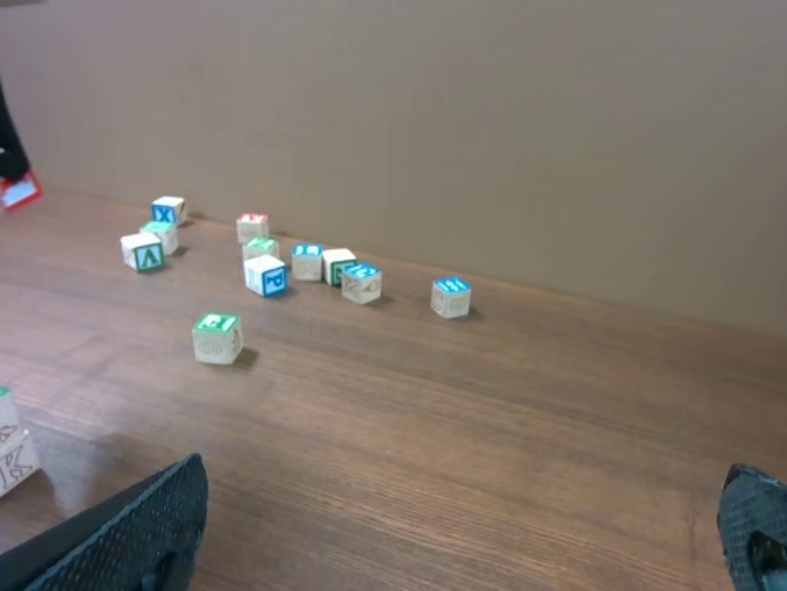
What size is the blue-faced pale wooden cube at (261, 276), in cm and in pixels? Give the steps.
Physical size ≈ 4.1 cm
Opposite edges: (245, 278), (285, 274)
Size in pixels = sqrt((285 - 245)^2 + (278 - 274)^2) = 40 px
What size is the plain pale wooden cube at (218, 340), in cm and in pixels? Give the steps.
Physical size ≈ 4.0 cm
Opposite edges: (218, 314), (218, 363)
Size in pixels = 363 - 314 = 49 px
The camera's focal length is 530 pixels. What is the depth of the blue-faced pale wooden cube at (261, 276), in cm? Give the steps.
Depth = focal length * physical size / size in pixels = 530 * 4.1 / 40 = 54.3 cm
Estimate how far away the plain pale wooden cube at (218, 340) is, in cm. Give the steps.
Depth = focal length * physical size / size in pixels = 530 * 4.0 / 49 = 43.3 cm
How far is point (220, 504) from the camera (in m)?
0.310
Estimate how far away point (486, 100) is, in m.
0.571
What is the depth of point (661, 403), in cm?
45.4
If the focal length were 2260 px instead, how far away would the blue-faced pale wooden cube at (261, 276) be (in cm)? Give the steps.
Depth = focal length * physical size / size in pixels = 2260 * 4.1 / 40 = 231.7 cm
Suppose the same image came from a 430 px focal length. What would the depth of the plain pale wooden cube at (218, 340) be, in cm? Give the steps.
Depth = focal length * physical size / size in pixels = 430 * 4.0 / 49 = 35.1 cm
